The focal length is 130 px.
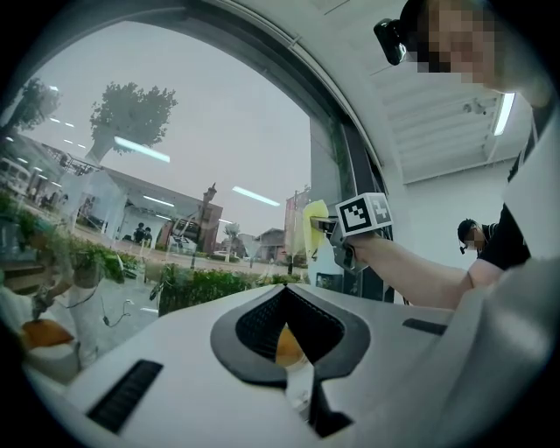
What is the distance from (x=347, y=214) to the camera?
21.5 centimetres

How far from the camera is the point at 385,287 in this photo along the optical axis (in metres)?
0.54

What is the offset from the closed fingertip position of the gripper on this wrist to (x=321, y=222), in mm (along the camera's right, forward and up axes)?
(90, 198, 49)

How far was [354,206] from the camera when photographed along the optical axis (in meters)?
0.20

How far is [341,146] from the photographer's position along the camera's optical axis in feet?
3.05

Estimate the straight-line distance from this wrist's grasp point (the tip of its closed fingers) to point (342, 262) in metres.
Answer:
0.19

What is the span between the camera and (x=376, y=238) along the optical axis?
0.663 feet

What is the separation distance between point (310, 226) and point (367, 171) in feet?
2.41

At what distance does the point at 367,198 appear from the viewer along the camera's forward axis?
0.19m

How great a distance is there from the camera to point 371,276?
0.58 meters

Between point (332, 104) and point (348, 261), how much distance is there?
4.460 ft

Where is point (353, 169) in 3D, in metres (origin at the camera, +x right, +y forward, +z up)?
(0.521, 0.833, 0.367)

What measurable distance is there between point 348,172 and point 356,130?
1.482 ft

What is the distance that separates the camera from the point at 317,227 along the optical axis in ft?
1.07

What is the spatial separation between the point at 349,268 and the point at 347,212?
0.391 feet

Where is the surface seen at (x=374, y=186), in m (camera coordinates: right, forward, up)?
(0.603, 0.726, 0.218)

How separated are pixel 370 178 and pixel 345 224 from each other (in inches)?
29.97

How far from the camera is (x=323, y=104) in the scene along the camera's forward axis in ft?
3.06

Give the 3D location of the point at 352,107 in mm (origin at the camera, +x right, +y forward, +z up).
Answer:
(643, 876, 1023)

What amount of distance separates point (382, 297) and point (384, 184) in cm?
120.9
